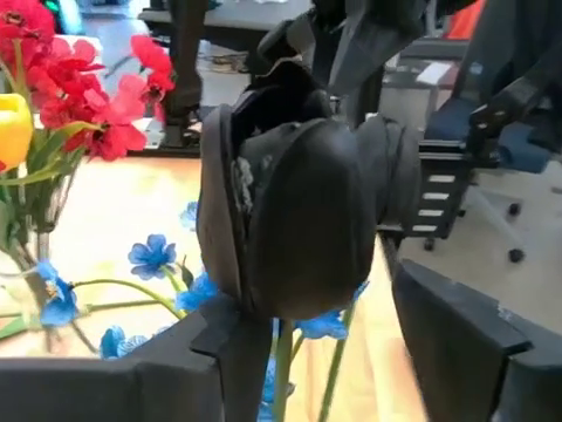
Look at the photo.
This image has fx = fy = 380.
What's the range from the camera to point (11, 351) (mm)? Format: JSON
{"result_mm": 420}
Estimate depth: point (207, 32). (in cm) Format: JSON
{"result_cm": 117.5}
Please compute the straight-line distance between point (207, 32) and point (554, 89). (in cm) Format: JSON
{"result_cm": 143.3}
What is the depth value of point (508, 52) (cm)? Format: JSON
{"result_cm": 166.7}
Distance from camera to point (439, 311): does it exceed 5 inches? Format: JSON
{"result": false}
